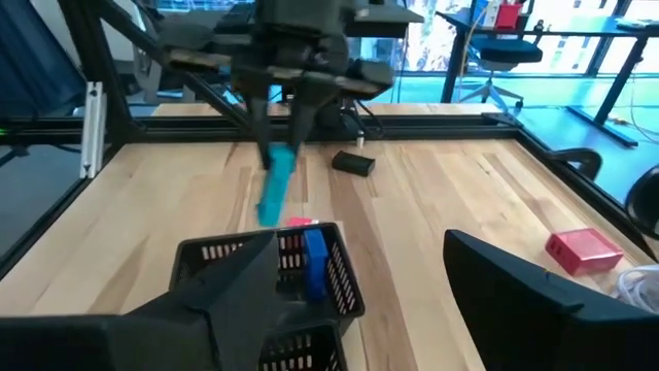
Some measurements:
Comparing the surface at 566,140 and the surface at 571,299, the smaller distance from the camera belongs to the surface at 571,299.
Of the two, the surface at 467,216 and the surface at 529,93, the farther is the surface at 529,93.
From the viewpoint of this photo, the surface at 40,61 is 2.33 meters away.
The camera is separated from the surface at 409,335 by 0.30 meters.
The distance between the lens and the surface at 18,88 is 2.14 meters.
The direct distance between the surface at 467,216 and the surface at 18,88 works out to 2.89 meters.
